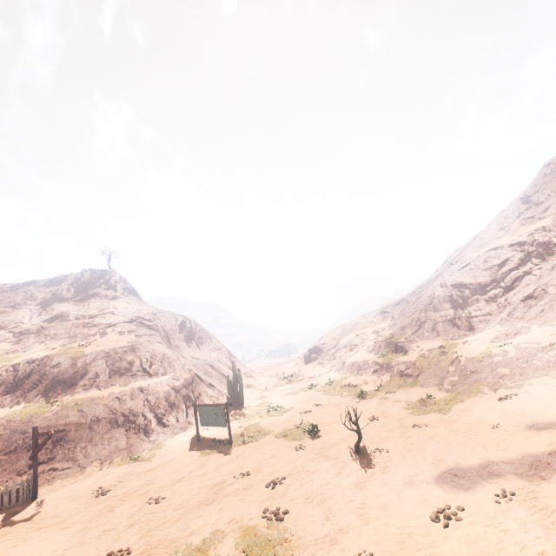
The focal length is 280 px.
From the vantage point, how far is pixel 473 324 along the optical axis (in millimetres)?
24406

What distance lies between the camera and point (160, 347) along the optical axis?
26.7 meters

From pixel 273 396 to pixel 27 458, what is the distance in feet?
59.7

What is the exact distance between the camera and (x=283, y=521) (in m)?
8.12

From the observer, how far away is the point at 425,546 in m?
6.27

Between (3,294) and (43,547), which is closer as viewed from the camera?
(43,547)

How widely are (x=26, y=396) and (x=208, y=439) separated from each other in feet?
43.9

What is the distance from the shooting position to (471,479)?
26.8ft

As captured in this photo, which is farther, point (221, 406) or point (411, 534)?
point (221, 406)

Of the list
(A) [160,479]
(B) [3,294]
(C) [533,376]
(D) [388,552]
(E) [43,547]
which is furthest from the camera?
(B) [3,294]

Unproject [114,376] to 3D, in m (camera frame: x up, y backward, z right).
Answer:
(-7.51, -21.17, -12.47)

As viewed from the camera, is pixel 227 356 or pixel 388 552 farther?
pixel 227 356

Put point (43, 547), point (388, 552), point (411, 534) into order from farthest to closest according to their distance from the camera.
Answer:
1. point (43, 547)
2. point (411, 534)
3. point (388, 552)

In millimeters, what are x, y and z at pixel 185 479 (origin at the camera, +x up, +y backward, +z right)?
(-8798, -12109, -4030)

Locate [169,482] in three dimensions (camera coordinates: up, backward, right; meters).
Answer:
(-8.89, -12.08, -4.70)

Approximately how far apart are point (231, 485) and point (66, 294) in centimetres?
3976

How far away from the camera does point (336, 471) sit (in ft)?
34.3

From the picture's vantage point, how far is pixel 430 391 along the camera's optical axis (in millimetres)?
17969

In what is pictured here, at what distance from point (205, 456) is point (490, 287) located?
25914 mm

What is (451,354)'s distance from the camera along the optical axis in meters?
19.8

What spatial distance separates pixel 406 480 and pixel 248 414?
14.2 m

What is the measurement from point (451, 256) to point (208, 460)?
50697mm

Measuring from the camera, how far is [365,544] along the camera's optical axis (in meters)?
6.66
